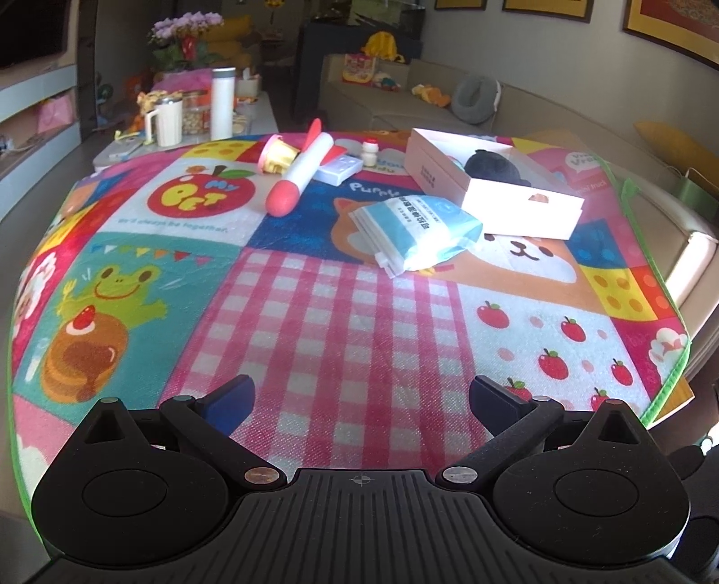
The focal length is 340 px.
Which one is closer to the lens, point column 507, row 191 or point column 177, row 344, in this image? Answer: point column 177, row 344
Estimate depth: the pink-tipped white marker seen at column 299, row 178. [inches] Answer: ~13.6 in
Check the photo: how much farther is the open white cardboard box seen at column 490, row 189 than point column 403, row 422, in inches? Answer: ~6.1 in
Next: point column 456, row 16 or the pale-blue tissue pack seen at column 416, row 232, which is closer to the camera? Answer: the pale-blue tissue pack seen at column 416, row 232
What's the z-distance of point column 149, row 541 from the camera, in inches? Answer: ~1.4 in
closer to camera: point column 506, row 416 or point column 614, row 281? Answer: point column 506, row 416
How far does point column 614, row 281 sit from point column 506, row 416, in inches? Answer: ~15.4 in
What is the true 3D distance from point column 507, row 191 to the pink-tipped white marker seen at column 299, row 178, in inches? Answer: ~9.2 in
